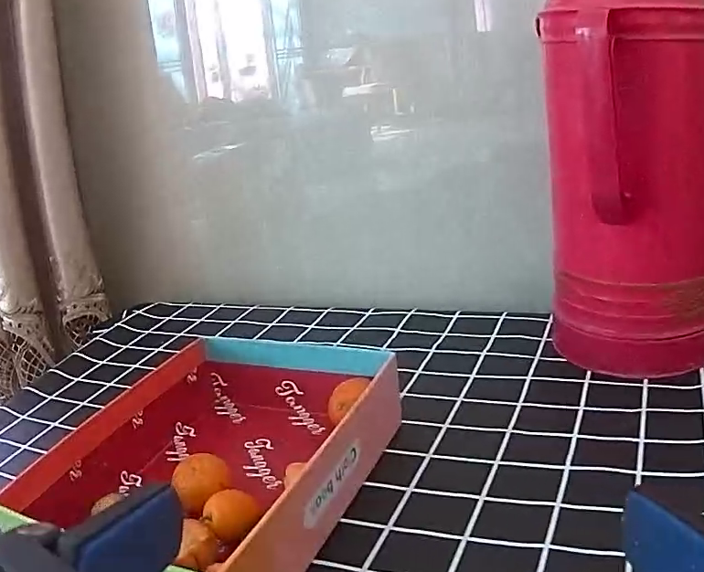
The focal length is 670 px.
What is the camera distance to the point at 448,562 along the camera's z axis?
1.103 ft

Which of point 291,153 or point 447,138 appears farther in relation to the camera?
point 291,153

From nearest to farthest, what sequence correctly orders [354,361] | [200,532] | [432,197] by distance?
[200,532]
[354,361]
[432,197]

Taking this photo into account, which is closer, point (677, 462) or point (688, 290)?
point (677, 462)

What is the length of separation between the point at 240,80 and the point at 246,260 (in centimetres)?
20.5

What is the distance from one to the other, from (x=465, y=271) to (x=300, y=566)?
40.3cm

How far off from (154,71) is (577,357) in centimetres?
56.4

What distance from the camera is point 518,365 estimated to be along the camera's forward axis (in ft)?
1.764

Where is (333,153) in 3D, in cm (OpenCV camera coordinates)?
(-2.0, -13.7, 69.6)

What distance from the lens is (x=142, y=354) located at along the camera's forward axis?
2.175ft

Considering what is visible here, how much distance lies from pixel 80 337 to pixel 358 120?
0.428 meters

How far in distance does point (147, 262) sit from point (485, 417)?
524 millimetres

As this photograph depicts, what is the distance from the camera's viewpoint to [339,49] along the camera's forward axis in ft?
2.157

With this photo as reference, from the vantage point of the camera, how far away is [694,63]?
1.357 feet

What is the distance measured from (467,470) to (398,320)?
0.260 meters

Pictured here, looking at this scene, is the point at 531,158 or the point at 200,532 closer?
the point at 200,532

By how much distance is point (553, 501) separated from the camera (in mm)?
370

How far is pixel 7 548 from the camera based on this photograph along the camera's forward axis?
0.257 ft

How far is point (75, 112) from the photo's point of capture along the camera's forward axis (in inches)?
32.13

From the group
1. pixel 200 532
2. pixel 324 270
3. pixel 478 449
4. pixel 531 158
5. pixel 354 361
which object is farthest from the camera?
pixel 324 270

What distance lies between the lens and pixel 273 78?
696 mm

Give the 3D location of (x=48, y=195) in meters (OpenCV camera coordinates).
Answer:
(-0.359, -0.109, 0.745)

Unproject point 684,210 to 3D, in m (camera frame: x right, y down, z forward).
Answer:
(0.238, -0.057, 0.448)
